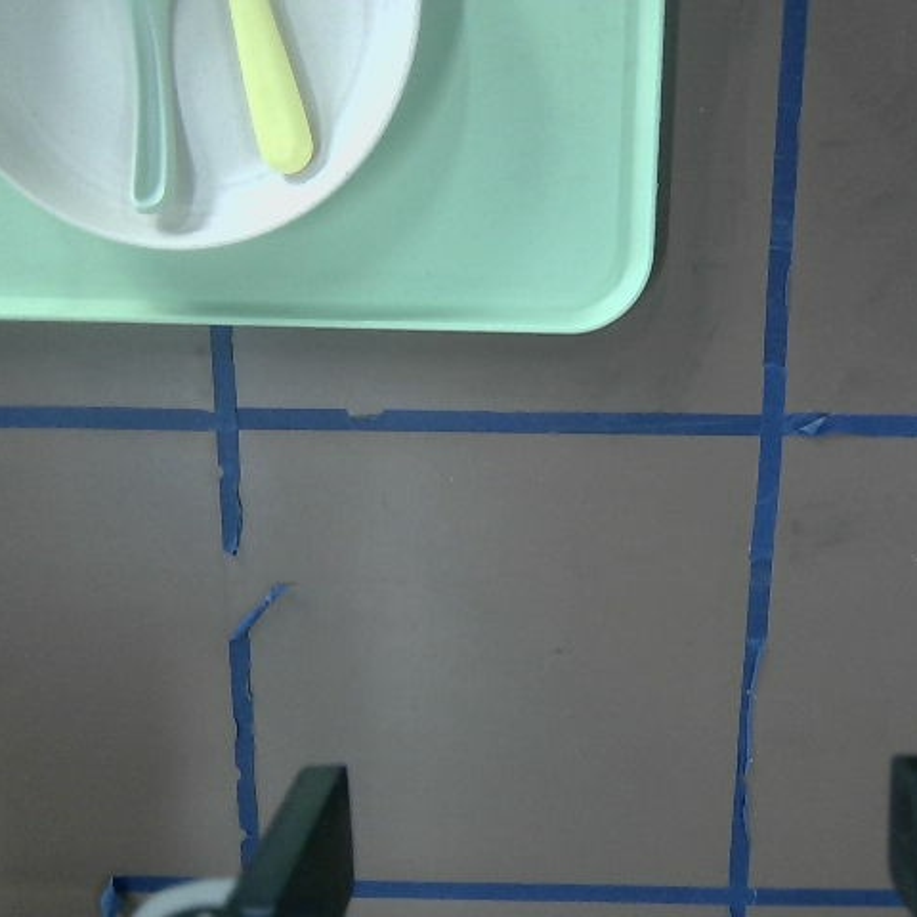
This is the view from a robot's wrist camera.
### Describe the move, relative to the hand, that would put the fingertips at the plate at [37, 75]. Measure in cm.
Left 22.2 cm / up 19.3 cm / forward 21.8 cm.

